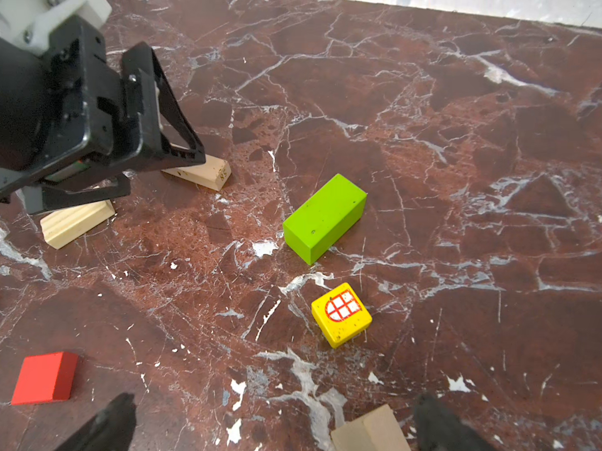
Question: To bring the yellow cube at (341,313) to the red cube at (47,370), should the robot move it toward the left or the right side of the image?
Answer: left

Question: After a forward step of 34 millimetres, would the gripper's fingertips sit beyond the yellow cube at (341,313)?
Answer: no

